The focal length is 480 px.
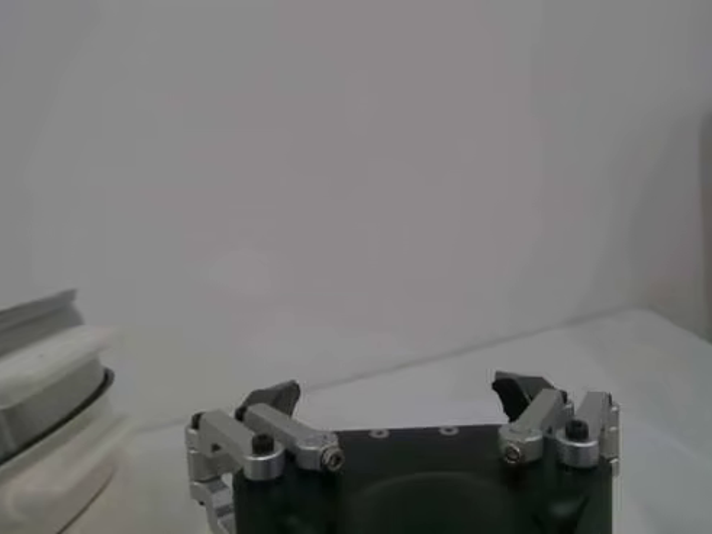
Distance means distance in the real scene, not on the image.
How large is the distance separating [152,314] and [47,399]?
0.345 m

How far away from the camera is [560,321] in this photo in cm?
58.6

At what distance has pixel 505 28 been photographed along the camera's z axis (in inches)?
19.93

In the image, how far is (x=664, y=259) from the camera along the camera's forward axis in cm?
55.2

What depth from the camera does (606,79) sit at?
50.9cm

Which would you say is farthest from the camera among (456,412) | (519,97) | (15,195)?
(15,195)

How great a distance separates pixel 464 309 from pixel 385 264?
11.5cm

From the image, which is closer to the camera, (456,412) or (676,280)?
(456,412)

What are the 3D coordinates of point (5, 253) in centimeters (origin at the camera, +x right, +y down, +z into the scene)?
(-45.7, -1.8, 63.4)

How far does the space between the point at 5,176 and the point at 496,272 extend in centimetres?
62.1

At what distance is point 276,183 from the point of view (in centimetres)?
57.6

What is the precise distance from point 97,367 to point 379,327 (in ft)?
1.109

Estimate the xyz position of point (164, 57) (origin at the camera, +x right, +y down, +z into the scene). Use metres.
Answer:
(-0.218, -0.239, 0.555)

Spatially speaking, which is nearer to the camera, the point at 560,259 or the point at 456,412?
the point at 456,412

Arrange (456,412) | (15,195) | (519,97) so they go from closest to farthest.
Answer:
(456,412)
(519,97)
(15,195)

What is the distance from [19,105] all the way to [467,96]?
530 millimetres

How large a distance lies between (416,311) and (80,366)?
0.382m

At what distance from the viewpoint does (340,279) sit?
0.597 m

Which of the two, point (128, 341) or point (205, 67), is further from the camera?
point (128, 341)

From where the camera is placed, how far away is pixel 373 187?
1.853 ft

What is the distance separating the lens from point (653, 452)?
31.5 centimetres

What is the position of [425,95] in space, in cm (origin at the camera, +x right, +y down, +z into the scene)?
(7.8, -19.1, 53.2)

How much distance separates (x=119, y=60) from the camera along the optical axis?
0.560 m
